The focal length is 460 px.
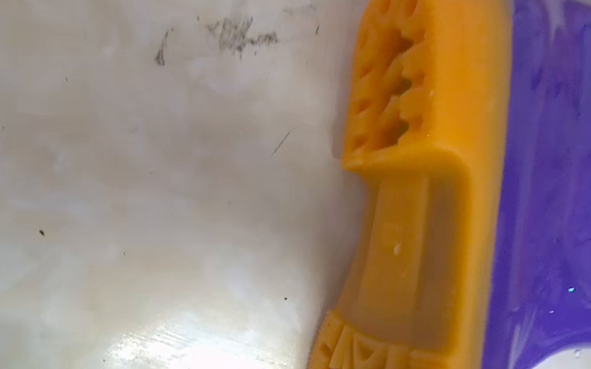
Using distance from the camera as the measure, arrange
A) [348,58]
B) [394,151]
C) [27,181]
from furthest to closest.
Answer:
[348,58] → [27,181] → [394,151]

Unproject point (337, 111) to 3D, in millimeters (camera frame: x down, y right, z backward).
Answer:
(-28, 17, -202)

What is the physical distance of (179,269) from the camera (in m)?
0.189

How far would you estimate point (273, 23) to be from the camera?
19.6cm

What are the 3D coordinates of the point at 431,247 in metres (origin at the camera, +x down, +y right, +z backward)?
(0.018, 0.040, -0.141)

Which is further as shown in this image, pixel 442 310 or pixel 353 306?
pixel 353 306

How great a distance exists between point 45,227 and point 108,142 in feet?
0.133

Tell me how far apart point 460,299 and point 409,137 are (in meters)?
0.048

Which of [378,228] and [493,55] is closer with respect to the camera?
[493,55]

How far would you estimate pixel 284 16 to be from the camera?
197 mm

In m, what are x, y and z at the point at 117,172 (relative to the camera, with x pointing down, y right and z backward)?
(-0.004, -0.073, -0.184)

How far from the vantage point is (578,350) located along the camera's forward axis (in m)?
0.225

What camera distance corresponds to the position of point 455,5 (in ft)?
0.483

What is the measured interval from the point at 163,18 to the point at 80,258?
0.097m

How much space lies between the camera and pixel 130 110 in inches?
7.27

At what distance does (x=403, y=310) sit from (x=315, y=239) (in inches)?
2.49

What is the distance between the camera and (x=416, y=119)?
5.75 inches

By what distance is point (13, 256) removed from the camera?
17.5cm

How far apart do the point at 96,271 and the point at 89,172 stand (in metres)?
0.038

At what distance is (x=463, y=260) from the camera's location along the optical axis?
0.433ft

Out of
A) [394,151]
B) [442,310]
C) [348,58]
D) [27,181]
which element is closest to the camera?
[442,310]

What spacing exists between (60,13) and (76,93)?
0.029 meters

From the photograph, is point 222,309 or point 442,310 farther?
point 222,309
